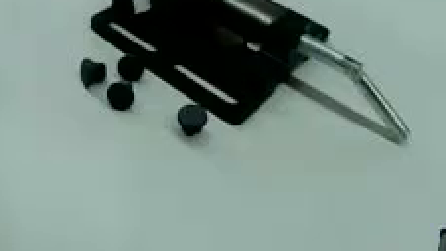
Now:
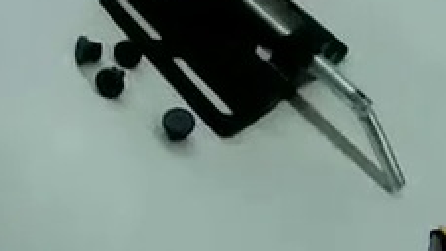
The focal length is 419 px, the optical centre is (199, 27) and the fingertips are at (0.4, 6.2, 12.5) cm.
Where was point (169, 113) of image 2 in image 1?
[182, 111]
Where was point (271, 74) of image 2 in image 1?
[265, 60]
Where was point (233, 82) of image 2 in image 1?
[232, 74]
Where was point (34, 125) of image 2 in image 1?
[54, 145]
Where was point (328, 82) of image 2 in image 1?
[318, 56]
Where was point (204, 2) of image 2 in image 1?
[190, 10]
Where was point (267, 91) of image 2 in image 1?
[265, 78]
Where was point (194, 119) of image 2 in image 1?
[205, 113]
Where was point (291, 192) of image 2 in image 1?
[306, 161]
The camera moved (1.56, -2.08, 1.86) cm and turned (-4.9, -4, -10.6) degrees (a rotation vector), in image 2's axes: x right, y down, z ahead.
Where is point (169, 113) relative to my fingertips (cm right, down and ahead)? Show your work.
Same point in image 1: (182, 111)
Lens distortion: small
Corrected for the turn = (182, 111) rotated by (4.9, 4, 10.6) degrees = (199, 73)
Disparity in y = 73 − 113 = -40 px
Pixels from centre = 73 − 27 = 46 px
Depth = (focal length × move down − pixels from centre × move ahead) ÷ disparity = (419 × (-2.08) − 46 × 1.86) ÷ (-40) = (-871.52 − 85.56) ÷ (-40) = -957.08 ÷ (-40) = 23.9 cm
Right of the camera = (x − centre x) × depth ÷ focal length = (169 − 199) × 23.9 ÷ 419 = -1.7 cm
Down from the camera = (y − centre y) × depth ÷ focal length = (113 − 27) × 23.9 ÷ 419 = 4.9 cm
From the fingertips = (right, down, depth) − fingertips = (-1.7, 4.9, 23.9) − (0.4, 6.2, 12.5) = (-2.1, -1.3, 11.4) cm
Between the fingers? no
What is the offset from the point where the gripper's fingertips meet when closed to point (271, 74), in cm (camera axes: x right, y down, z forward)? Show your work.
Same point in image 1: (265, 60)
Lens distortion: small
Corrected for the turn = (265, 60) rotated by (4.9, 4, 10.6) degrees = (291, 39)
Disparity in y = 39 − 74 = -35 px
Pixels from centre = 39 − 27 = 12 px
Depth = (focal length × move down − pixels from centre × move ahead) ÷ disparity = (419 × (-2.08) − 12 × 1.86) ÷ (-35) = (-871.52 − 22.32) ÷ (-35) = -893.84 ÷ (-35) = 25.5 cm
Right of the camera = (x − centre x) × depth ÷ focal length = (271 − 199) × 25.5 ÷ 419 = 4.4 cm
Down from the camera = (y − centre y) × depth ÷ focal length = (74 − 27) × 25.5 ÷ 419 = 2.9 cm
From the fingertips = (right, down, depth) − fingertips = (4.4, 2.9, 25.5) − (0.4, 6.2, 12.5) = (4.0, -3.3, 13.0) cm
Between the fingers? no
